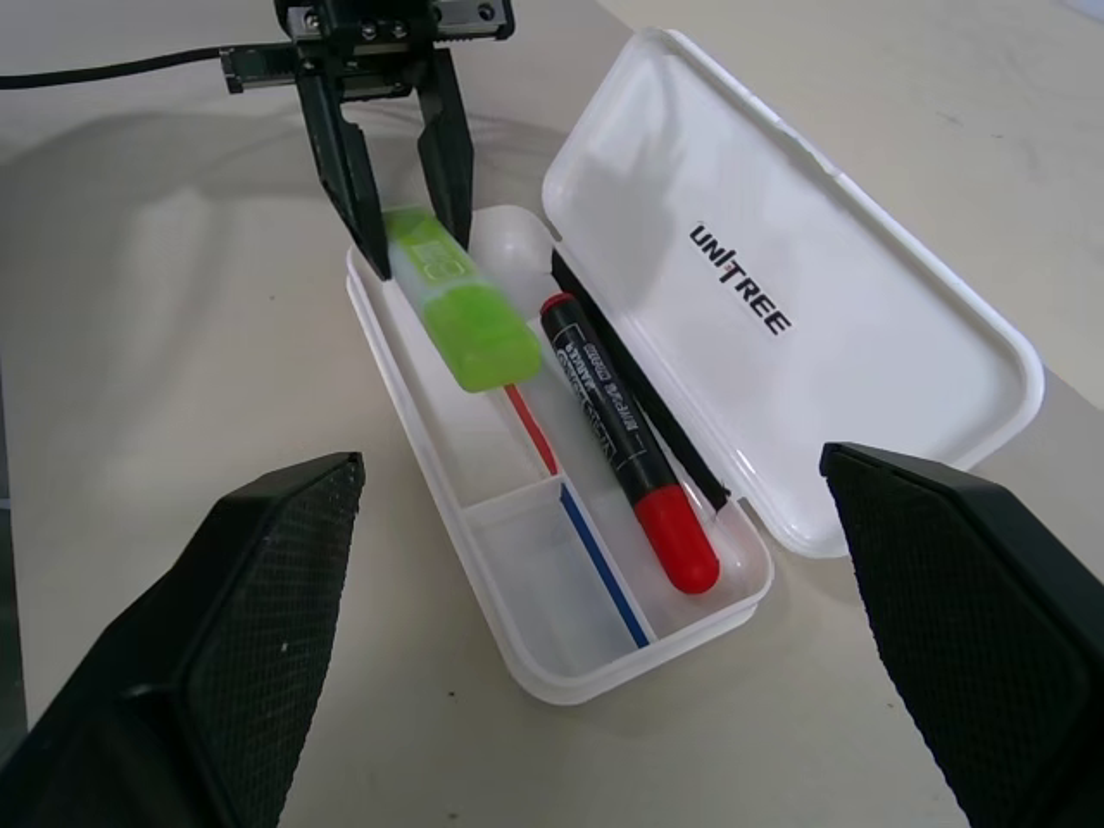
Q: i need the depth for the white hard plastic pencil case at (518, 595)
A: roughly 21.5 centimetres
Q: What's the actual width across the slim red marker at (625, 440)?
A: roughly 1.7 centimetres
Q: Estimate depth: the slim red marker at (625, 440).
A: roughly 23.2 centimetres
